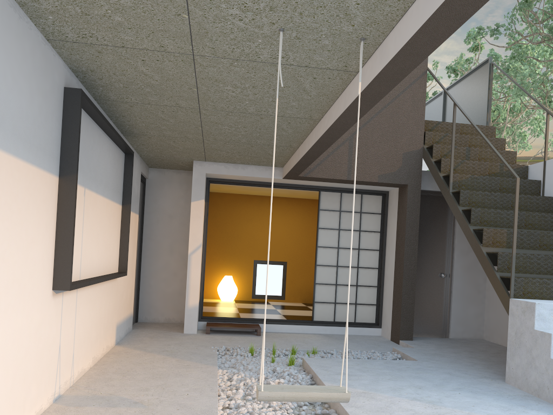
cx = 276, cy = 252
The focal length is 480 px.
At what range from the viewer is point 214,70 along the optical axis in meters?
2.98

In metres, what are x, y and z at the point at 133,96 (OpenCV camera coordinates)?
(-1.08, -1.17, 3.59)

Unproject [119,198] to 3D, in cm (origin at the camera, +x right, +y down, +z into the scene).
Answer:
(-157, -54, 478)

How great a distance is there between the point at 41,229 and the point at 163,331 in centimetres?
351

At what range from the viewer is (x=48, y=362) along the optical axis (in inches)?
118

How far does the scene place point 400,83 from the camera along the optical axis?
238 inches

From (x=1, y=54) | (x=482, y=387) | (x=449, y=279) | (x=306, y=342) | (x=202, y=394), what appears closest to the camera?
(x=1, y=54)

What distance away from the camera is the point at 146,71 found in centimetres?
307

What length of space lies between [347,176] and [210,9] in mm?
3919

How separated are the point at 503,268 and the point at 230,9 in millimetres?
3408

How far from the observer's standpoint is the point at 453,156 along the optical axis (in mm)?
5319

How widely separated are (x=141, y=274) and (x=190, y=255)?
3.71ft

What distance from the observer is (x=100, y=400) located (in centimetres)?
325

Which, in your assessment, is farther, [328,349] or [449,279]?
[449,279]

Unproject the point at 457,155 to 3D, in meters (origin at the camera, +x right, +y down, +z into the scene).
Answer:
(2.24, -1.20, 5.89)

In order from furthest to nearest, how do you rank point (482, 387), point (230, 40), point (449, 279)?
1. point (449, 279)
2. point (482, 387)
3. point (230, 40)

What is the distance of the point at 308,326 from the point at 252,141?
285 cm

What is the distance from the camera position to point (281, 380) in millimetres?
3991

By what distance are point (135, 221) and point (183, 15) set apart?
386 cm

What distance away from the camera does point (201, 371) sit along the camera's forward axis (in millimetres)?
4171

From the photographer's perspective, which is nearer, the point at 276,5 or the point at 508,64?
the point at 276,5

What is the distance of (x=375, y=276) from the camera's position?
22.4ft

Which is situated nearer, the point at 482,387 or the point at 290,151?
the point at 482,387
